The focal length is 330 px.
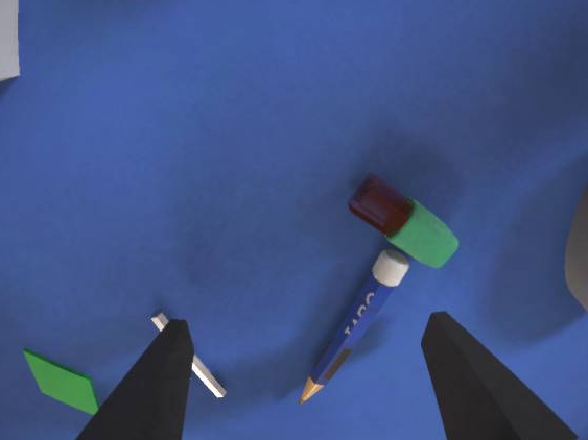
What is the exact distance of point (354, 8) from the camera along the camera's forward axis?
0.242 feet

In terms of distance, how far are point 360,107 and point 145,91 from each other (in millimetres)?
61

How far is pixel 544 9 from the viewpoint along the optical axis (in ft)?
0.22

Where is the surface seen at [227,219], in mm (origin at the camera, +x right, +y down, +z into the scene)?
(-21, 0, 101)

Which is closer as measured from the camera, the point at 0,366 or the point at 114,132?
the point at 114,132

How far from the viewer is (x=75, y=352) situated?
135mm

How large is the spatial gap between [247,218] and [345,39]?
0.198 ft

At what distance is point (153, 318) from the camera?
114 millimetres

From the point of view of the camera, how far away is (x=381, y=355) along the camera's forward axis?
129 mm

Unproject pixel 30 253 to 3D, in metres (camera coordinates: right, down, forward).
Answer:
(-0.112, 0.014, 0.108)

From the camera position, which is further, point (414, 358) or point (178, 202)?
point (414, 358)

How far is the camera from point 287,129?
0.09 m

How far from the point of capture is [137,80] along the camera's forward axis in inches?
3.20

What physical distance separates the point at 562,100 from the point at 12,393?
0.38m

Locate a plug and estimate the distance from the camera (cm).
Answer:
(403,221), 8.9 cm

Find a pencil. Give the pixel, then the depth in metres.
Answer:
[357,319], 0.107 metres

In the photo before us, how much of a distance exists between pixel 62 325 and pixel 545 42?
0.753 feet

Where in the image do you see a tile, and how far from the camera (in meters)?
(63, 383), 0.146 meters

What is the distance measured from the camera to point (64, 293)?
116mm
